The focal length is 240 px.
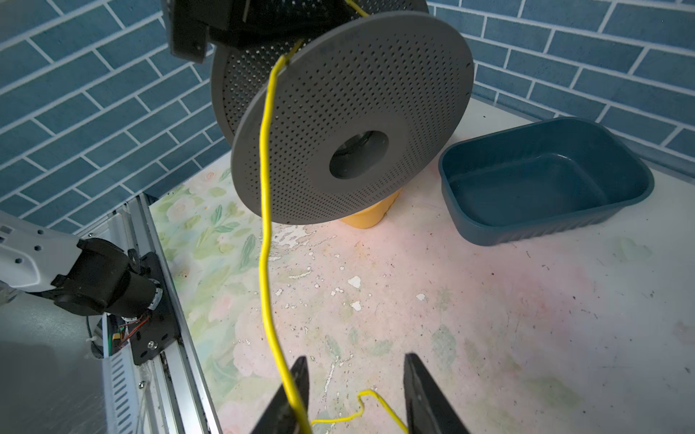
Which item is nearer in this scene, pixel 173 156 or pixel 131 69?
pixel 131 69

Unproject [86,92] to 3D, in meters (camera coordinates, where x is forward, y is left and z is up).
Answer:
(0.461, 0.502, 0.238)

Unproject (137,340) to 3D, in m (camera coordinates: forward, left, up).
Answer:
(0.395, 0.350, -0.171)

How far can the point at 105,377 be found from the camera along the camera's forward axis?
382mm

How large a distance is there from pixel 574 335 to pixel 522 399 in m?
0.10

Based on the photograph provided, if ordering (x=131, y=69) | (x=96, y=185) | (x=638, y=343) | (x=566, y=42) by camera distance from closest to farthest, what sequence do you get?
1. (x=638, y=343)
2. (x=566, y=42)
3. (x=131, y=69)
4. (x=96, y=185)

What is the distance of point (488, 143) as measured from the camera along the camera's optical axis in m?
0.40

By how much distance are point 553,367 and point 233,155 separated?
0.39 m

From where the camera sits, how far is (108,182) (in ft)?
1.83

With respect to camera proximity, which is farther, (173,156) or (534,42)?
(173,156)

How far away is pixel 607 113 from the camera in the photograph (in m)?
0.42

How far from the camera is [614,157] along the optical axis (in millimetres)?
347

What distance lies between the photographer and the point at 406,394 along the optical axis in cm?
7.2

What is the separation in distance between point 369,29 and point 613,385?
40.1 cm

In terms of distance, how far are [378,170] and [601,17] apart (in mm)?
432

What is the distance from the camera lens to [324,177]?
8.11 inches

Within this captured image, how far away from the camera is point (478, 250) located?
37.1 cm

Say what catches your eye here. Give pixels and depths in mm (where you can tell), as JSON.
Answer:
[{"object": "thin yellow cable", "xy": [265, 225]}, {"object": "grey perforated plastic spool", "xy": [375, 94], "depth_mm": 153}]
